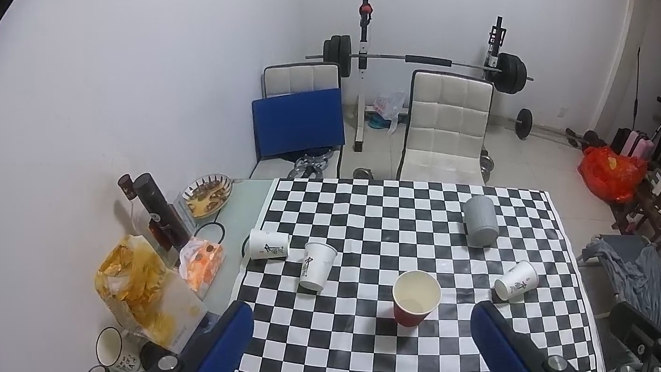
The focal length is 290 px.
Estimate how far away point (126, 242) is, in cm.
37.2
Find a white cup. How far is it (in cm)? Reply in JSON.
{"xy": [520, 280], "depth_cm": 56.8}
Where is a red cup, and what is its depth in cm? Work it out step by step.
Position in the image: (417, 291)
Endpoints: (393, 299), (440, 297)
Apparent size = sqrt((440 - 393)^2 + (299 - 297)^2) = 47 px
Physical size: about 8.8 cm
Distance = focal length * physical size / apparent size = 290 * 8.8 / 47 = 54.3 cm
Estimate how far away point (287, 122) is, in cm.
135.9
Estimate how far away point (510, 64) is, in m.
1.695
